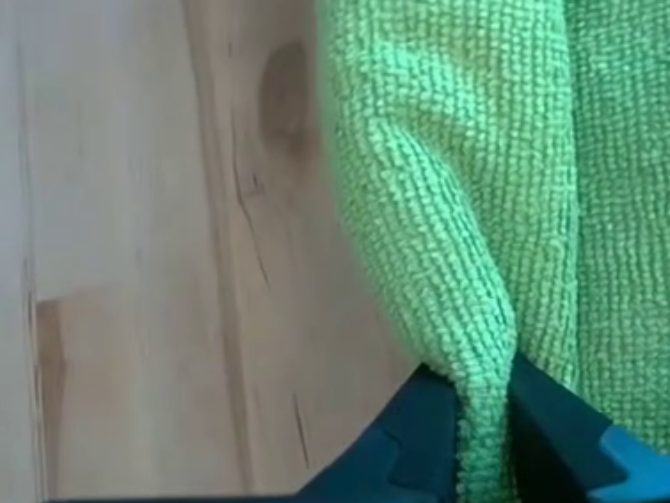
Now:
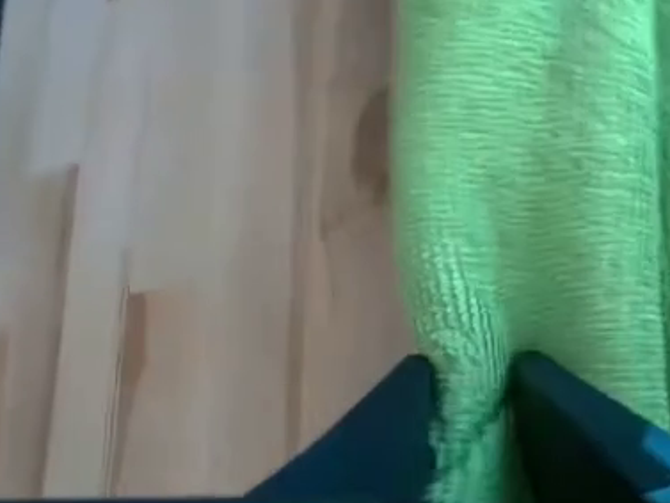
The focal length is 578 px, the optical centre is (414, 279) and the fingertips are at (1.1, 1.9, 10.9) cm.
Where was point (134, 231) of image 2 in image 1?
[32, 235]
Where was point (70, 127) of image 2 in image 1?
out of view
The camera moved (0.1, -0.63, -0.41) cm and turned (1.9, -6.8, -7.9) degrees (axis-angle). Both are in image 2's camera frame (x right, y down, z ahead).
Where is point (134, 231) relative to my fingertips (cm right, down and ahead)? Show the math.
Same point in image 1: (32, 235)
Lens distortion: small
Corrected for the turn = (32, 235) rotated by (-1.9, 6.8, 7.9) degrees = (132, 213)
Shift in y = 213 − 231 = -18 px
Pixels from centre = 213 − 279 = -66 px
Depth = (focal length × move down − pixels from centre × move ahead) / shift = (578 × (-0.63) − (-66) × (-0.41)) / (-18) = (-364.14 − 27.06) / (-18) = -391.2 / (-18) = 21.7 cm
Right of the camera = (x − centre x) × depth / focal length = (134 − 414) × 21.7 / 578 = -10.5 cm
Down from the camera = (y − centre y) × depth / focal length = (231 − 279) × 21.7 / 578 = -1.8 cm
Offset = (right, down, depth) − fingertips = (-10.5, -1.8, 21.7) − (1.1, 1.9, 10.9) = (-11.6, -3.7, 10.8) cm
Between the fingers? no
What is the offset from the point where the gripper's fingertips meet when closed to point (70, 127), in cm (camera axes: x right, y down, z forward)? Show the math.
Same point in image 1: out of view, so can't triangulate
Depth by eye ≈ 24.6 cm
Right of the camera ≈ -14.8 cm
Down from the camera ≈ -6.6 cm
Offset = (right, down, depth) − fingertips = (-14.8, -6.6, 24.6) − (1.1, 1.9, 10.9) = (-15.9, -8.5, 13.7) cm
Between the fingers? no
